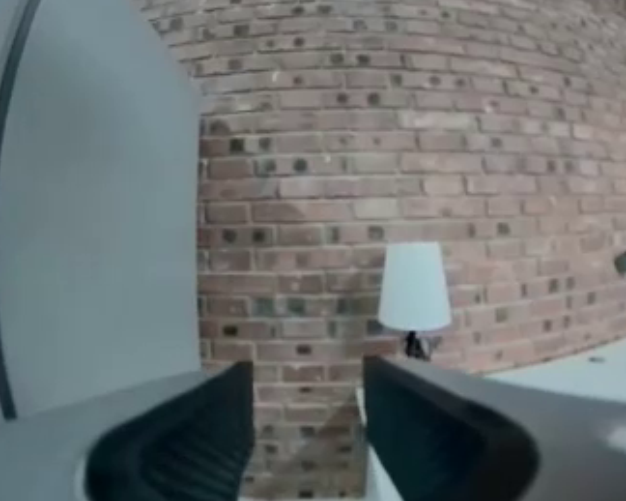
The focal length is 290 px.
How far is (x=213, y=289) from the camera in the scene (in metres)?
0.702

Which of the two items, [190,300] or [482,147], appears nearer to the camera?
[190,300]

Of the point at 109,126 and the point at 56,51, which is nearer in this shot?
the point at 56,51

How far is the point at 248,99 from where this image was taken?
67.9cm

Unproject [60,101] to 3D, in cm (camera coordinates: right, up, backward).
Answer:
(-24.9, 14.1, -20.7)

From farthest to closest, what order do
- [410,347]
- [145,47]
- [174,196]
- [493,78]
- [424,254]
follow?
[493,78], [410,347], [424,254], [174,196], [145,47]

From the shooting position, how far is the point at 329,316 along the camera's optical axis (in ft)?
2.334

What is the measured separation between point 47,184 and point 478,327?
2.942ft

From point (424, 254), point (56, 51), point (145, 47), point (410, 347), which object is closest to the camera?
point (56, 51)

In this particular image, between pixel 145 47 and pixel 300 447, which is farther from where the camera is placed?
pixel 300 447

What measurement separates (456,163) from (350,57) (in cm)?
39.9

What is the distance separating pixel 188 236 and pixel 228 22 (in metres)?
0.626

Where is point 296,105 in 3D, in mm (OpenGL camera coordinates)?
(-39, 367, -682)

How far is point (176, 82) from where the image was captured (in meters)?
0.472

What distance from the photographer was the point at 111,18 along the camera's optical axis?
0.820ft

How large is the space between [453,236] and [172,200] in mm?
653

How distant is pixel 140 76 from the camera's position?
34.4cm

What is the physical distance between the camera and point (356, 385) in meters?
0.722

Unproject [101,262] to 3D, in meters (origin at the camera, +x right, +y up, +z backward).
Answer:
(-0.250, -0.019, -0.300)

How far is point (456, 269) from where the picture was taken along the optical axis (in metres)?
0.713

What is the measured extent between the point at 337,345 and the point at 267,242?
12.01 inches

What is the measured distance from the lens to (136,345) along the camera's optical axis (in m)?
0.375

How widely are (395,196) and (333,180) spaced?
15.8 cm
